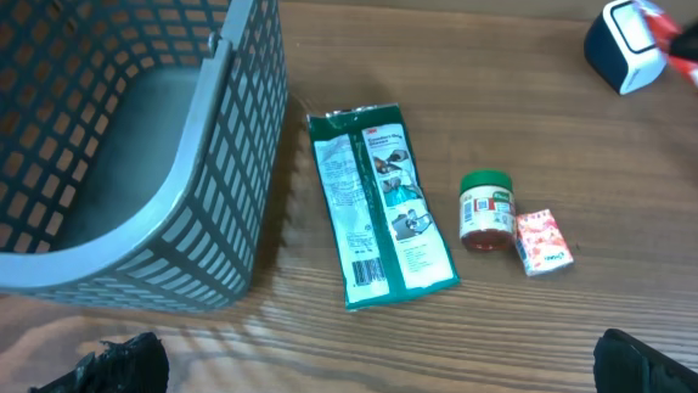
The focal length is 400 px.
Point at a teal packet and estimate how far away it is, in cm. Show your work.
Location: (393, 250)
Edges: (330, 214), (422, 194)
Span in the image = √((422 − 330)² + (214 − 194)²) = 94 px
Physical span ≈ 12.3 cm
Distance from the camera = focal length × physical span / span in the image = 400 × 12.3 / 94 = 52.3 cm
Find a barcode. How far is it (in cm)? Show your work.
Location: (369, 270)
Edges: (354, 275), (382, 267)
Span in the image = √((382 − 354)² + (275 − 267)²) = 29 px
Physical span ≈ 3.5 cm
Distance from the camera = focal length × physical span / span in the image = 400 × 3.5 / 29 = 48.3 cm
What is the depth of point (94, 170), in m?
0.505
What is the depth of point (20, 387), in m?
0.424
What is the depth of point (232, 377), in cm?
43.2
